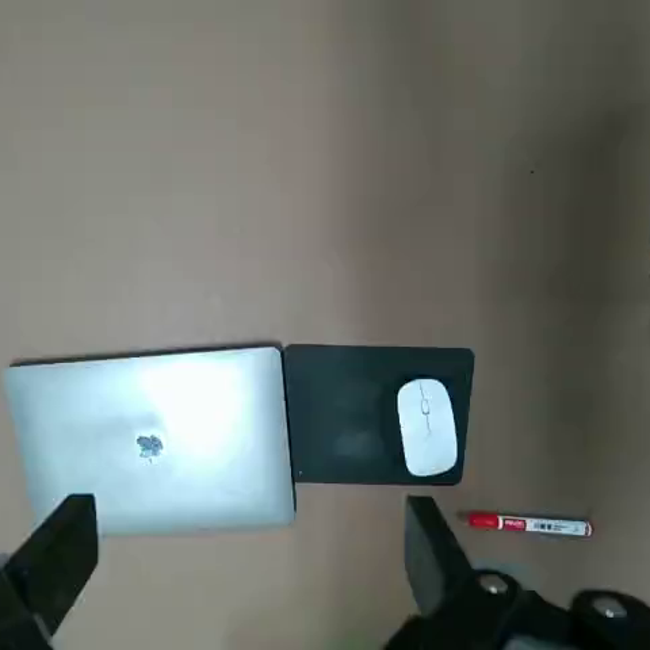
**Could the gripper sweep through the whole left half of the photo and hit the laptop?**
yes

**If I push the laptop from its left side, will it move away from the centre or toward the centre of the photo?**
toward the centre

